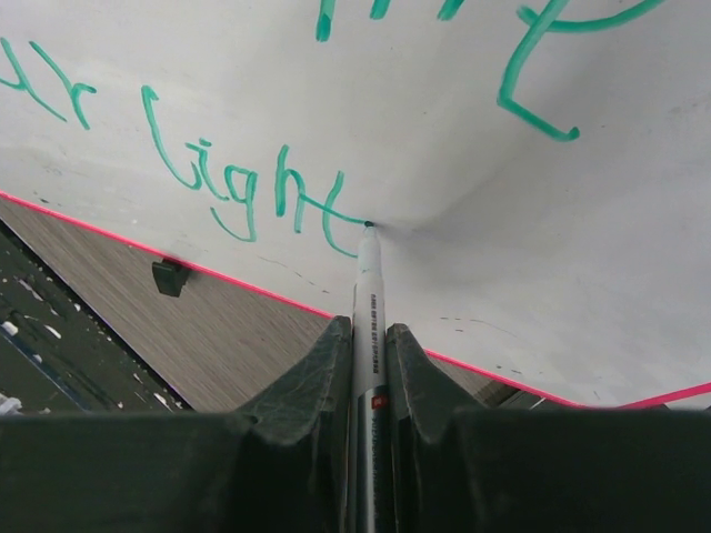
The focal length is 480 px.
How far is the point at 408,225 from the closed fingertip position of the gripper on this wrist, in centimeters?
5.1

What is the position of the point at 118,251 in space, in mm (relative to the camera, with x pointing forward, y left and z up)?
(337, 162, 10)

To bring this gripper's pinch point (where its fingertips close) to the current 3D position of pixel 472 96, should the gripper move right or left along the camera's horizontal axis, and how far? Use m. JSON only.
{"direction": "right", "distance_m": 0.025}

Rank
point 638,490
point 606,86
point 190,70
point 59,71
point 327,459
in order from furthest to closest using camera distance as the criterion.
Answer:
point 59,71, point 190,70, point 606,86, point 327,459, point 638,490

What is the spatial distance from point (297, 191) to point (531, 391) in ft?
0.67

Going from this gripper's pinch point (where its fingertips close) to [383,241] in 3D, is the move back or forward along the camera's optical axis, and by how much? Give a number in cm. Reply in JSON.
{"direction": "forward", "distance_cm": 5.0}

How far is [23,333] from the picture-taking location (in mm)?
364

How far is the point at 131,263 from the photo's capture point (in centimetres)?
33.8

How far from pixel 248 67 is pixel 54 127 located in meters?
0.12

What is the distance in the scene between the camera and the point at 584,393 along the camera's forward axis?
0.884 feet

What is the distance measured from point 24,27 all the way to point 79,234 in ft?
0.68

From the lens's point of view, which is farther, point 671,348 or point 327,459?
point 671,348

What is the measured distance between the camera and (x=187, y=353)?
0.35 meters

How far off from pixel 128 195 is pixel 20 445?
238mm

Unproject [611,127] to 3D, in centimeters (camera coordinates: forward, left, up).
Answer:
(11.2, -6.2, 3.3)

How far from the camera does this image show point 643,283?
0.16 metres

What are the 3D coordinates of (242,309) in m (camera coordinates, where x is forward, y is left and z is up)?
(0.336, 0.077, -0.030)

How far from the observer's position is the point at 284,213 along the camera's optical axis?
0.676 feet

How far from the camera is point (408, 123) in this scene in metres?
0.14

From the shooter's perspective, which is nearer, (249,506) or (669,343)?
(249,506)

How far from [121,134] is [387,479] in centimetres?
17.1

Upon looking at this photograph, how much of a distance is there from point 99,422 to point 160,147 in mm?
179

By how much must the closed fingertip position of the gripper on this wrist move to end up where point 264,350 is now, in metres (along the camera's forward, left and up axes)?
(0.192, 0.068, -0.039)

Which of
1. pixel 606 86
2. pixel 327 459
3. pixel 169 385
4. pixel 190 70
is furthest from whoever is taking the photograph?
pixel 169 385

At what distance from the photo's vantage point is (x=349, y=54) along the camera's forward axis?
0.12 meters

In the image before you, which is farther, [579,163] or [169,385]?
[169,385]

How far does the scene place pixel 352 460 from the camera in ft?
0.35
